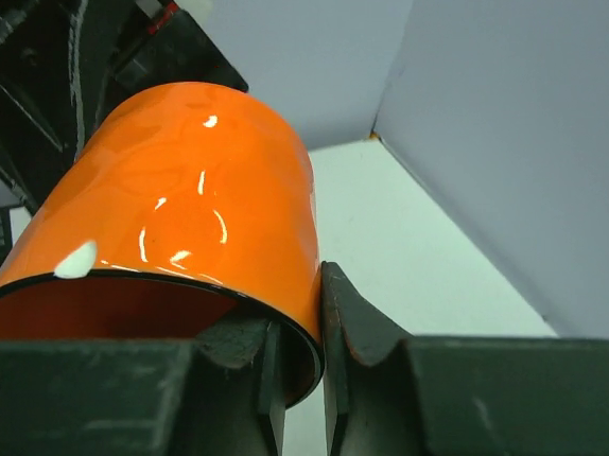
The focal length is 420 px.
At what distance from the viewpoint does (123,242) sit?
86mm

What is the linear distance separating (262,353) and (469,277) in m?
0.687

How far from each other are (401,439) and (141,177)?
8.2 cm

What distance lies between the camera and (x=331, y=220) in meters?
0.735

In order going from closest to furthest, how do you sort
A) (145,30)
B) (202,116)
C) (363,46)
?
(202,116)
(145,30)
(363,46)

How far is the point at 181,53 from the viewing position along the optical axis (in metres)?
0.216

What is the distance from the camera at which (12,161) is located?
16.4cm

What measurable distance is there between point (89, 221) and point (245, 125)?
0.052 metres

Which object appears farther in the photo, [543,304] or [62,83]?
[543,304]

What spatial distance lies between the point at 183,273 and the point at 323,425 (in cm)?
47.2

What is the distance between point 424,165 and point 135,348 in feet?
2.848

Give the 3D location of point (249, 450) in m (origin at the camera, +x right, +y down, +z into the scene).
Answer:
(-0.008, 0.035, 0.065)

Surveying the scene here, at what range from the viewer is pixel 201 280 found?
8.6 cm

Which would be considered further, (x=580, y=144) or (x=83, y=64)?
(x=580, y=144)

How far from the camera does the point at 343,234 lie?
28.14 inches

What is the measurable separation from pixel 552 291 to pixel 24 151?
28.49 inches

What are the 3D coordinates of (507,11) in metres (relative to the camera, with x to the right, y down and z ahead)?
(0.301, -0.321, 0.599)

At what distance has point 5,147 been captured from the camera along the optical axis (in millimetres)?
166

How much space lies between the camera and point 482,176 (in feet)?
2.383

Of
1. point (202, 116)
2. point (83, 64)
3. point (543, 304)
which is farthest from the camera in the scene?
point (543, 304)

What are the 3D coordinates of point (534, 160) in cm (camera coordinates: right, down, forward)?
(35.3, -10.4, 62.8)

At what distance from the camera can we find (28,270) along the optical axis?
87 millimetres

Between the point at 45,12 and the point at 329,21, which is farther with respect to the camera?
the point at 329,21
